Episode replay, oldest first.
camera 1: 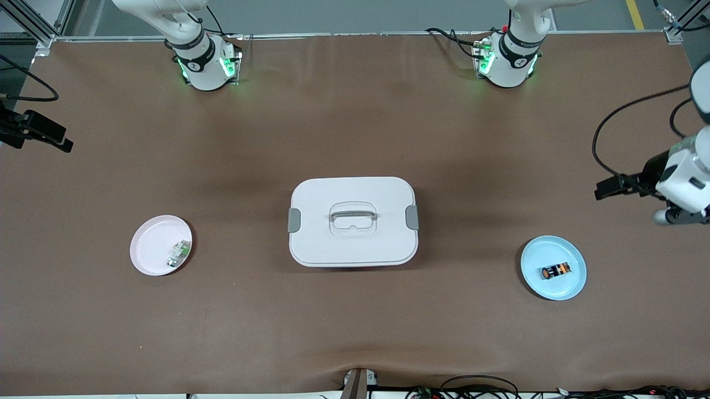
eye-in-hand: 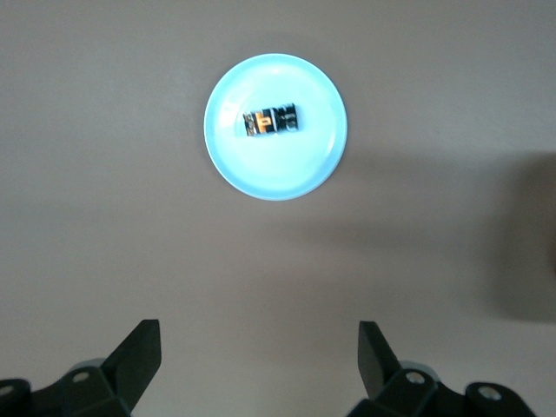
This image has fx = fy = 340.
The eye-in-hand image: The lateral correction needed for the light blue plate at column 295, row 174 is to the right.
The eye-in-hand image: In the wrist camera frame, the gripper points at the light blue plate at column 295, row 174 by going up.
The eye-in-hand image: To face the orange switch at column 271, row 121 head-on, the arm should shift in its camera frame up.
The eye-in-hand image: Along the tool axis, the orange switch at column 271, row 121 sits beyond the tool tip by 268 mm.
